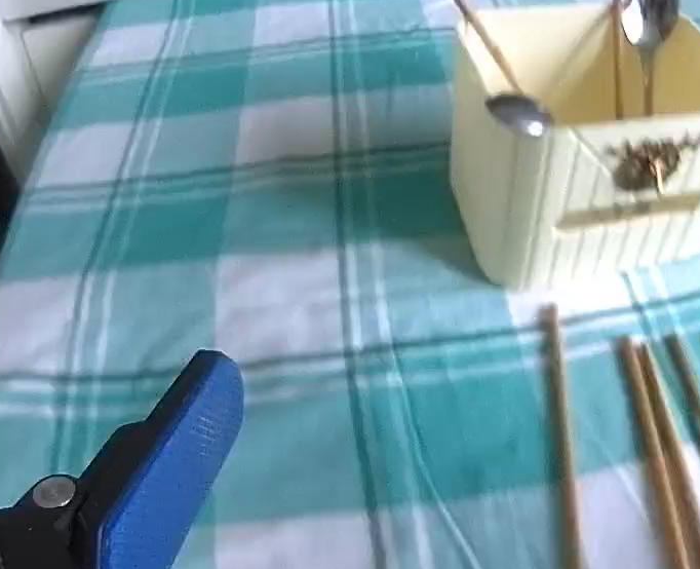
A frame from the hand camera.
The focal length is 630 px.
[INFO] the point at 374,42 depth (from camera): 57 cm.
[INFO] depth to the point at 61,257: 43 cm.
[INFO] deeper of the point at 403,121 and the point at 122,337: The point at 403,121.
[INFO] the point at 12,239 camera distance: 45 cm.
[INFO] the point at 35,28 depth value: 70 cm.
[INFO] the point at 374,42–the point at 122,337 distance: 36 cm.
[INFO] the point at 61,257 ↔ the point at 403,121 distance: 29 cm.
